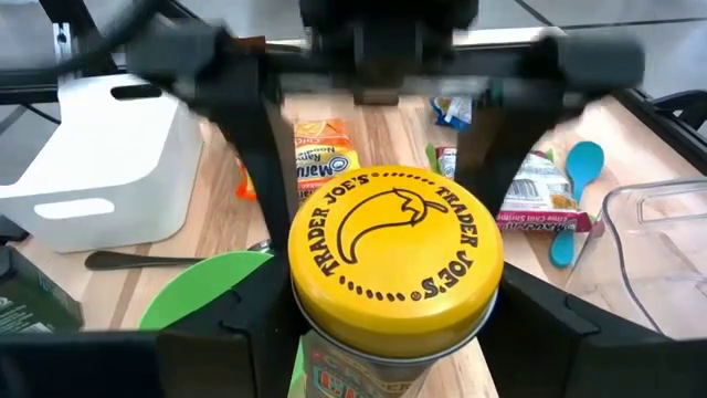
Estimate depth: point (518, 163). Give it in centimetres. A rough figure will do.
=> 14 centimetres
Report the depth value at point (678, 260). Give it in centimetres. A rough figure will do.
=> 31 centimetres
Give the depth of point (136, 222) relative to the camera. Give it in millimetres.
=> 318 millimetres
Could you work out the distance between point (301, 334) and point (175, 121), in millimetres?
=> 320 millimetres
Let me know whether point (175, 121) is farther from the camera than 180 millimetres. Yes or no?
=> yes
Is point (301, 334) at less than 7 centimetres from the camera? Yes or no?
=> no
